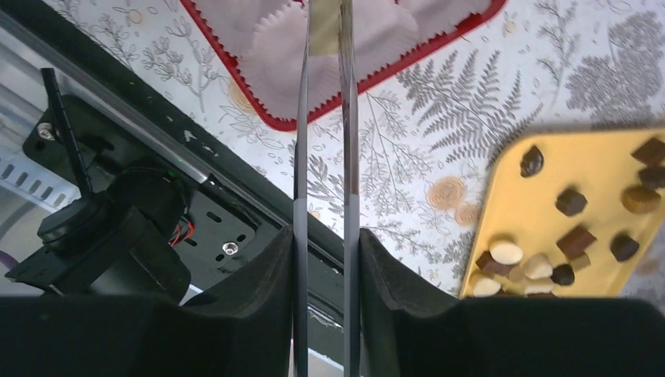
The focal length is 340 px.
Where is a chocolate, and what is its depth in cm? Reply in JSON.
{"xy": [578, 239], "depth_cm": 37.9}
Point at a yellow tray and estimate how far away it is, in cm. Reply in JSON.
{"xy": [592, 164], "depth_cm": 34.7}
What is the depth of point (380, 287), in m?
0.083
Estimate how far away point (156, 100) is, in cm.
27.7
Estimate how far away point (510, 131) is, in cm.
32.1
